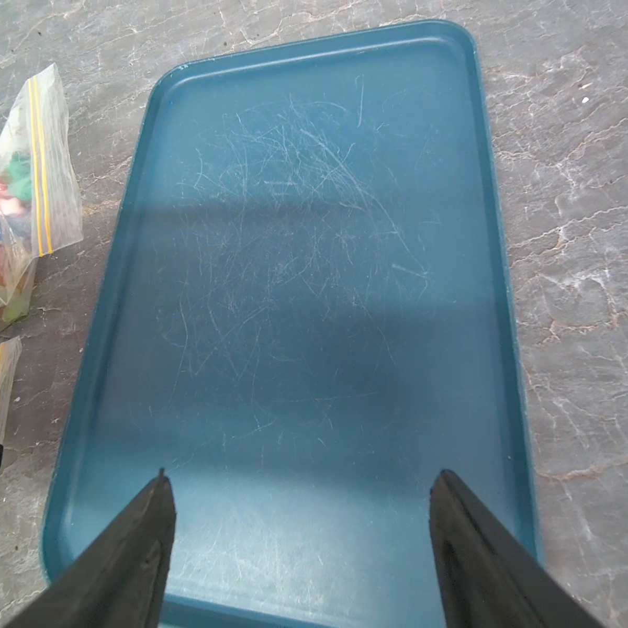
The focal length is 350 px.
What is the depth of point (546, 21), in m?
0.273
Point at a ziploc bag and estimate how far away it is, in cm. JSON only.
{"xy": [3, 214], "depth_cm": 24.4}
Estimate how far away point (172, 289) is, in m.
0.259
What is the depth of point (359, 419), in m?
0.203
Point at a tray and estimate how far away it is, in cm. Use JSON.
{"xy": [300, 360], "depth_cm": 22.1}
